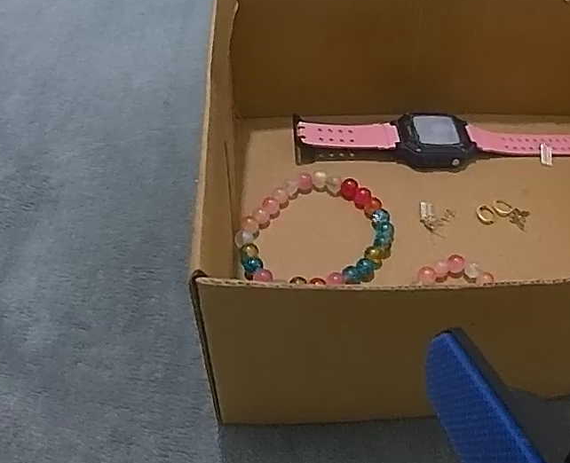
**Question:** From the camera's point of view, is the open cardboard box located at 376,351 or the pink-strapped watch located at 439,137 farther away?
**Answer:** the pink-strapped watch

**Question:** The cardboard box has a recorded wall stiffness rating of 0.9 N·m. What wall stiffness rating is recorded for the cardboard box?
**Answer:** 0.9 N·m

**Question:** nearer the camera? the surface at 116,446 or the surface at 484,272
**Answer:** the surface at 116,446

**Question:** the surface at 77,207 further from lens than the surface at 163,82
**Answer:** no

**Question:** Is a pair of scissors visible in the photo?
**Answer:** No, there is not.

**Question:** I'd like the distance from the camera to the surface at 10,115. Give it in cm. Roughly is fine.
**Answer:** about 35 centimetres

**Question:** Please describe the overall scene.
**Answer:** An open cardboard box rests on a blue-grey fabric surface and holds a watch with a pink strap, colourful beaded jewellery and small gold-coloured pieces. A blue gripper finger extends into view at the lower right.

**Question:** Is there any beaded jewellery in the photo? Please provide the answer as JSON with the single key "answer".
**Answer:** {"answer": "yes"}

